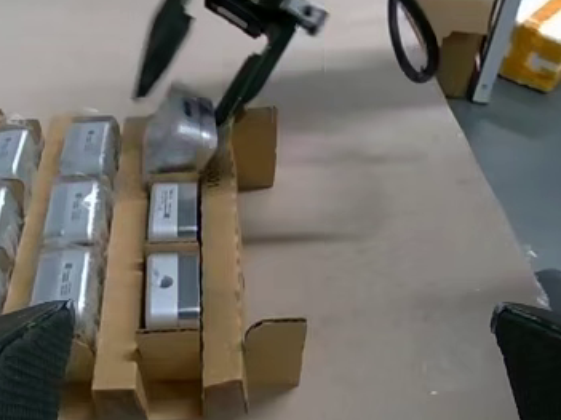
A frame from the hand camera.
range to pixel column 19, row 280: 27 cm.
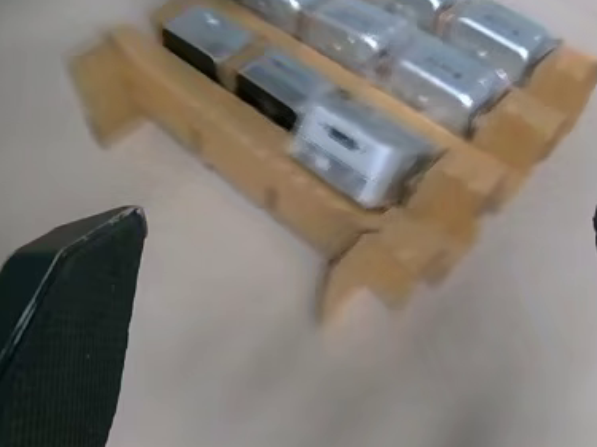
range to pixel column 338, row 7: 28 cm.
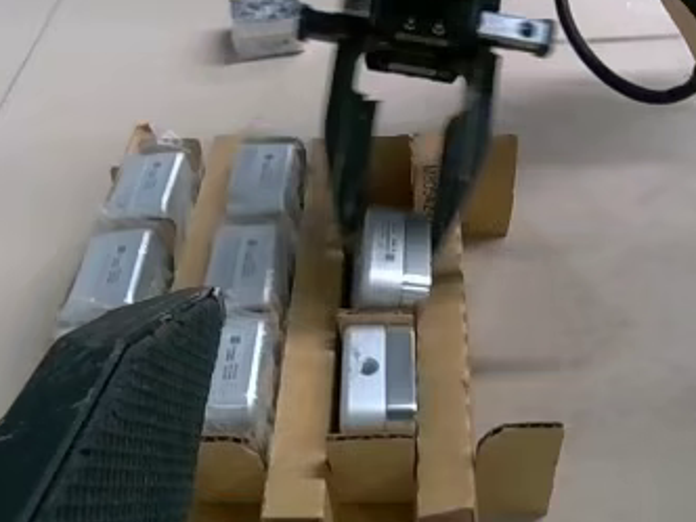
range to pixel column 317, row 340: 27 cm.
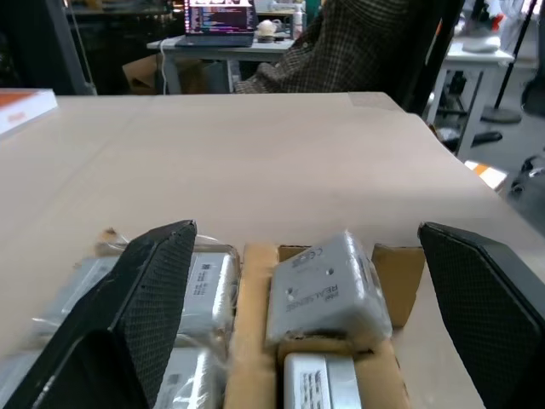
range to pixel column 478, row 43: 127 cm.
